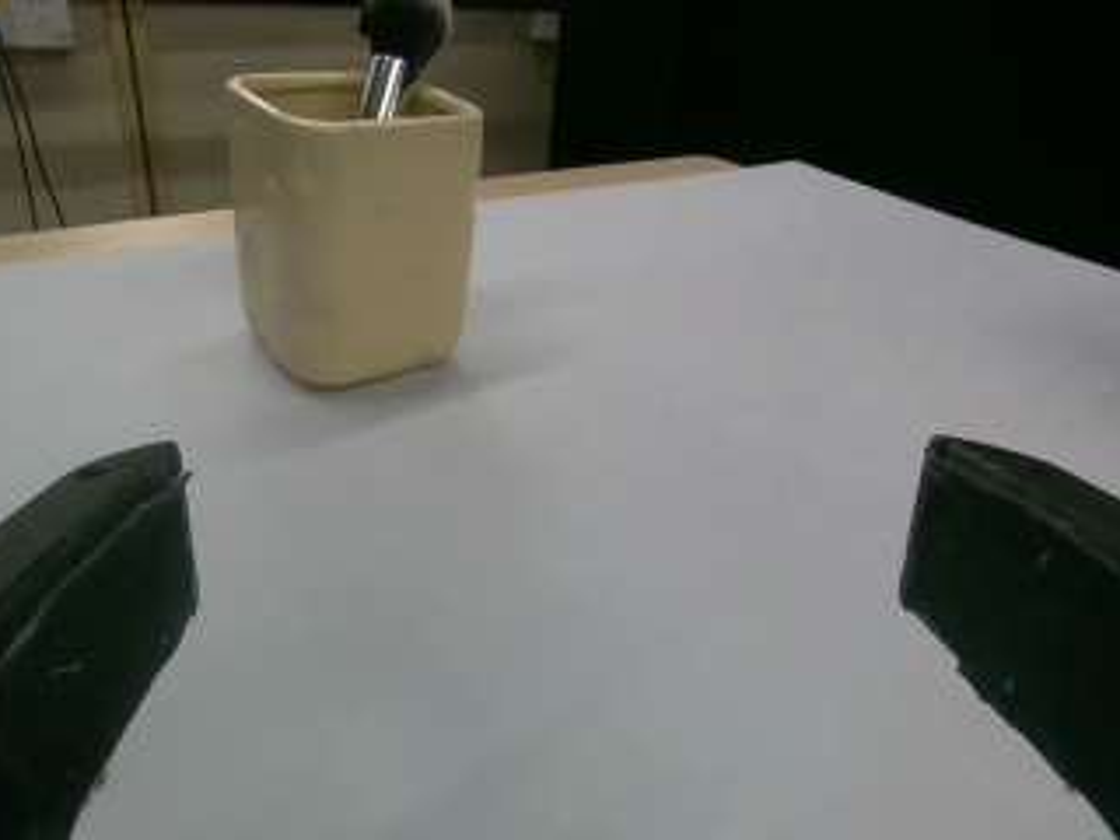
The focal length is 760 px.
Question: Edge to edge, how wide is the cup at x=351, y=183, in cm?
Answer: 9.5

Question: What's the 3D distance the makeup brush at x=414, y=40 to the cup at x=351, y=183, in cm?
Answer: 8.6

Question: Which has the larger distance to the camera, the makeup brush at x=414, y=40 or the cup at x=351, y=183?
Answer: makeup brush

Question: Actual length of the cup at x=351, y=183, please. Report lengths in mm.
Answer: 135

